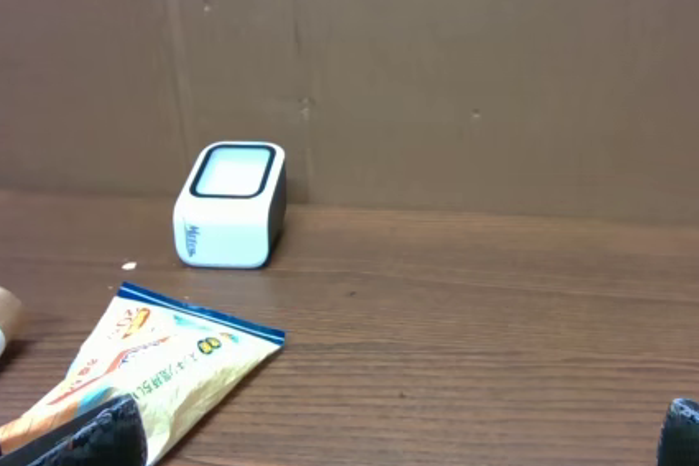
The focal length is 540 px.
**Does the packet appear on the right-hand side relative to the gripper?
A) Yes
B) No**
B

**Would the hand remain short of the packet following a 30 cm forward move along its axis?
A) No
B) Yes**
A

